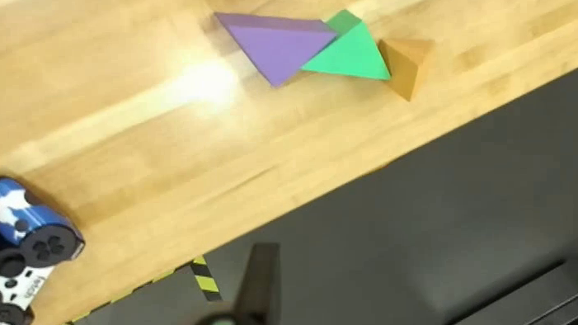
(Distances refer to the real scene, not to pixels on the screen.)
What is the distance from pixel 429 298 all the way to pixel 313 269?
0.63 meters

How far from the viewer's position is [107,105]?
52.7 cm

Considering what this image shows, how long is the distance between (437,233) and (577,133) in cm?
66.2

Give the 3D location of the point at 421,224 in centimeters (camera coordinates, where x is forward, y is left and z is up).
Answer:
(212.6, -47.6, -22.3)

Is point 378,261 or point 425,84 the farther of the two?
point 378,261

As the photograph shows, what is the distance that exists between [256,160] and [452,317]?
2.13 m

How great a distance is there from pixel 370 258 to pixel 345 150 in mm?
1504

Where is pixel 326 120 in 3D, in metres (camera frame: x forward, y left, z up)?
(0.629, -0.040, 0.044)

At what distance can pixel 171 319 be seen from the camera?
1.94 m

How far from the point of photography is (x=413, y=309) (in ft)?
7.73

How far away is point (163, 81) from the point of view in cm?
53.6

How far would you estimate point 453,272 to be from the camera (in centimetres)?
234.5

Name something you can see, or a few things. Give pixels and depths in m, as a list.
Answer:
- green triangle block [351, 51]: 0.554 m
- purple triangle block [279, 44]: 0.527 m
- small orange block [406, 63]: 0.565 m

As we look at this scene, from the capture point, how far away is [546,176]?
7.489 ft

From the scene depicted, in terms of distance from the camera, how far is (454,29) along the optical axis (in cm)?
63.7

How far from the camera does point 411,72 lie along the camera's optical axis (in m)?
0.56

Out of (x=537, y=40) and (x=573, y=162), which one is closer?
(x=537, y=40)

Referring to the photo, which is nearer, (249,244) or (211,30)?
(211,30)
